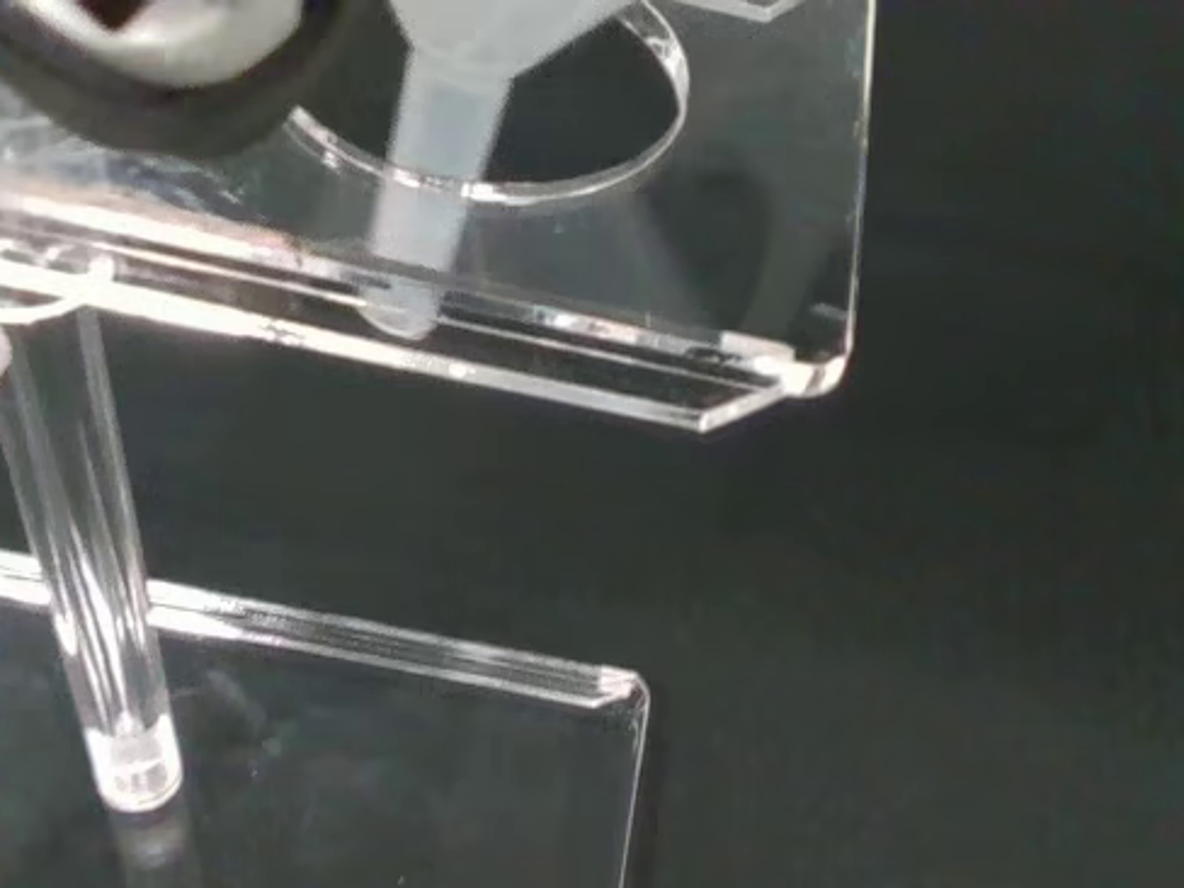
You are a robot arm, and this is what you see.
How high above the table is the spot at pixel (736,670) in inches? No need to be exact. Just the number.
0
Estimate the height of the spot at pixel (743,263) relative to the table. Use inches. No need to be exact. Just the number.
7
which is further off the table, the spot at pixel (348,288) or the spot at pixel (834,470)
spot at pixel (348,288)
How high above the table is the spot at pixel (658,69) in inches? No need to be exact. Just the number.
7
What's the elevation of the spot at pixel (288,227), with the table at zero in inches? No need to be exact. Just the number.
7
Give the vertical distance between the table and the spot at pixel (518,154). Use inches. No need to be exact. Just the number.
7
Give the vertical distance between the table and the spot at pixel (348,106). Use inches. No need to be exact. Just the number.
7
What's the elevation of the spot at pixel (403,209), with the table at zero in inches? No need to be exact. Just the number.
7
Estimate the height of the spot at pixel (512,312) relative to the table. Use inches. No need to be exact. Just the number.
7
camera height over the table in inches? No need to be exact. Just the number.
11
